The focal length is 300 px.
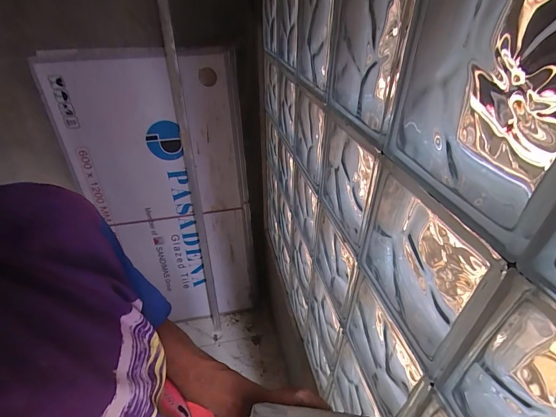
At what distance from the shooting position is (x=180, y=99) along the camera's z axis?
3.171 ft

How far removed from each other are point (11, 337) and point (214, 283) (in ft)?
4.272

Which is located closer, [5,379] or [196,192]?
[5,379]

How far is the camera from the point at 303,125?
2.220 ft

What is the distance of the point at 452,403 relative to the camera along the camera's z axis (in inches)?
11.92

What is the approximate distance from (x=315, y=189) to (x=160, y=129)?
67.6cm

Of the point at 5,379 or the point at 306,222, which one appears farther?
the point at 306,222

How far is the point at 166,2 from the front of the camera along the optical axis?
83.2 cm

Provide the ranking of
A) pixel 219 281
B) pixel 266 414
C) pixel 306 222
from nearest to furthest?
pixel 266 414 < pixel 306 222 < pixel 219 281

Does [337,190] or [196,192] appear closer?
[337,190]

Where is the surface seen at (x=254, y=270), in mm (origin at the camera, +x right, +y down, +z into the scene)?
(-126, 328, 1585)

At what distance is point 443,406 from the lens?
0.323 meters

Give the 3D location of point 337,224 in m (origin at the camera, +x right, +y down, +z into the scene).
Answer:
(0.109, 0.029, 0.541)

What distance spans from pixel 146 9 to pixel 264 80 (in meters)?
0.381

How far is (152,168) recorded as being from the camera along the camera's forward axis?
1.125 m

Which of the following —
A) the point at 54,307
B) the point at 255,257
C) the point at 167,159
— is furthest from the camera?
the point at 255,257

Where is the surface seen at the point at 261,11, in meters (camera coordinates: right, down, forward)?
(-0.047, -0.572, 0.864)

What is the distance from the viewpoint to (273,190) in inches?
46.02

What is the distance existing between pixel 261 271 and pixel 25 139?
1.152 meters

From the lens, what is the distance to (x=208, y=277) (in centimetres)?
139.5

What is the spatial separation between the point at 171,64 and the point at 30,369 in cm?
94.7

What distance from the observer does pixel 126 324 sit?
0.237 m

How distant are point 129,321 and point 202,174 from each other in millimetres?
963
